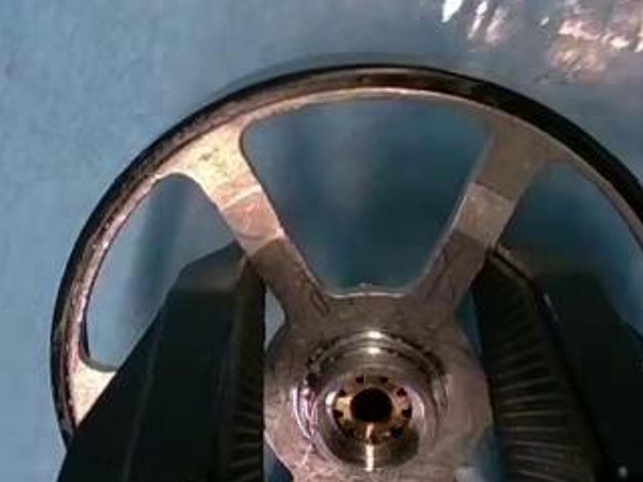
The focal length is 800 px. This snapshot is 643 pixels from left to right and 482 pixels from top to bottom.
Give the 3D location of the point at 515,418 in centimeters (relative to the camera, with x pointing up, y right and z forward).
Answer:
(-1.8, 1.9, 8.2)

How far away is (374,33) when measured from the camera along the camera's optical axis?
125 millimetres

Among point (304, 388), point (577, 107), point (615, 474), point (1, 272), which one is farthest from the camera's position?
point (1, 272)

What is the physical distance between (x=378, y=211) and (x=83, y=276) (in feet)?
0.145

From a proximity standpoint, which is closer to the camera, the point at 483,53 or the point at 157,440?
the point at 157,440

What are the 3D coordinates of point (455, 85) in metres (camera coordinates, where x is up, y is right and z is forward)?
(0.019, 0.016, 0.094)

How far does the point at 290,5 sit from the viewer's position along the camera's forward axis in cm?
12.7

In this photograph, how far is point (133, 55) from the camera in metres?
0.132

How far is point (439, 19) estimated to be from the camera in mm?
123

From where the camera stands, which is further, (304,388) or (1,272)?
(1,272)

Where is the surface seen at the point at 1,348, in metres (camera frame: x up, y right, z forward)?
(-0.019, -0.058, 0.144)

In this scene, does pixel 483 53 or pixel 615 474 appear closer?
pixel 615 474

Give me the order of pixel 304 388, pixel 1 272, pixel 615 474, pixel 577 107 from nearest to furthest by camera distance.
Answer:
1. pixel 615 474
2. pixel 304 388
3. pixel 577 107
4. pixel 1 272

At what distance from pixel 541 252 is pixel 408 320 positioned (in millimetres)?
17

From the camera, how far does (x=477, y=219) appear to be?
0.090m

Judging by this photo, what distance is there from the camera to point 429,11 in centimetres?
12.4

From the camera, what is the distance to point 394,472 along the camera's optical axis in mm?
97

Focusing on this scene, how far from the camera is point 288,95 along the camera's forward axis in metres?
0.094

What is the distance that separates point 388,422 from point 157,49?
0.074m

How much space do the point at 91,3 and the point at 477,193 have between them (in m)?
0.080

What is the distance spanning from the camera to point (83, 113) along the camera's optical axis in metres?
0.135

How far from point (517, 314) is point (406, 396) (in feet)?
0.063

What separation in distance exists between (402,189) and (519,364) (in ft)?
0.146
